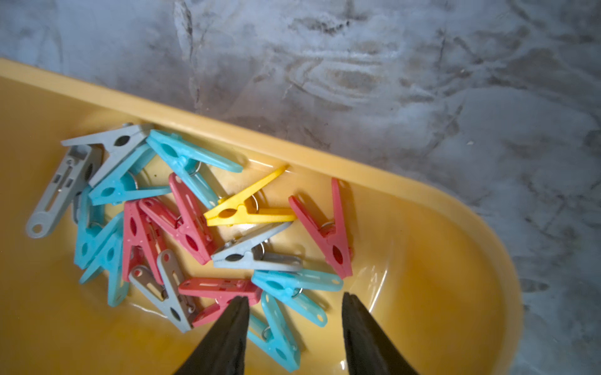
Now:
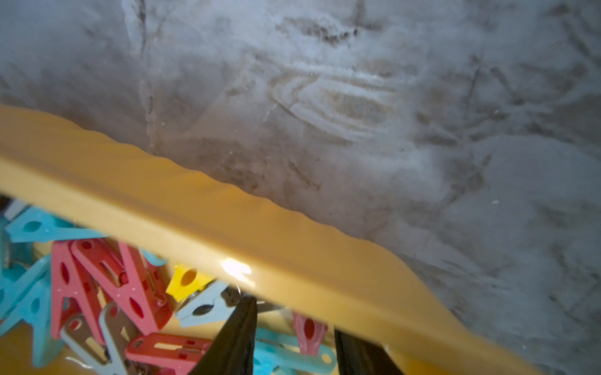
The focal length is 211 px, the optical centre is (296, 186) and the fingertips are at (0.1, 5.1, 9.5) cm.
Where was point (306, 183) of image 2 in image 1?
[318, 143]
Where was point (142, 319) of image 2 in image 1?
[197, 251]
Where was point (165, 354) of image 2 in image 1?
[209, 288]
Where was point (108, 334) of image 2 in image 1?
[165, 275]
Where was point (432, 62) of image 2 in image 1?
[407, 38]
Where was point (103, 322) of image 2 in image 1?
[160, 265]
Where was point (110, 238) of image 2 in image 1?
[165, 196]
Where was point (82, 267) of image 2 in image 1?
[146, 218]
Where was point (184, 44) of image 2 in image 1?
[221, 47]
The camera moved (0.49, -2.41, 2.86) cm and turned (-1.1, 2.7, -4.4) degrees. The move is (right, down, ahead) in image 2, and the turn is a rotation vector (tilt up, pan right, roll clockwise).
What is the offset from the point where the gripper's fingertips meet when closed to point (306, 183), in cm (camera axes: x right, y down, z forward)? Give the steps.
Same point in image 1: (318, 143)
Lens distortion: small, but non-square pixels can throw off triangulation
Depth ≈ 9.9 cm
Right of the camera = (x - centre x) * depth / focal length = (306 - 296) * 9.9 / 211 = 0.5 cm
Down from the camera = (y - centre y) * depth / focal length = (183 - 186) * 9.9 / 211 = -0.1 cm
Offset = (right, down, depth) - fingertips = (0.5, -0.1, 9.9) - (0.1, 5.1, 9.5) = (0.4, -5.2, 0.4) cm
Would the fingertips close on that exact spot? no
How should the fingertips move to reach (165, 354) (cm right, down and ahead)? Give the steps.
Same point in image 1: (209, 288)
Lens distortion: small
Corrected for the turn = (209, 288) rotated by (1.1, -2.7, 4.4) degrees = (190, 278)
Parallax in y = 278 - 354 = -76 px
Pixels from centre = 278 - 186 = 92 px
Depth = (focal length * move down - pixels from centre * move ahead) / parallax = (211 * (-2.41) - 92 * 2.86) / (-76) = (-508.51 - 263.12) / (-76) = -771.63 / (-76) = 10.2 cm
Right of the camera ≈ -6.3 cm
Down from the camera ≈ 7.6 cm
Offset = (right, down, depth) - fingertips = (-6.3, 7.6, 10.2) - (0.1, 5.1, 9.5) = (-6.4, 2.5, 0.7) cm
Would the fingertips close on that exact spot? no
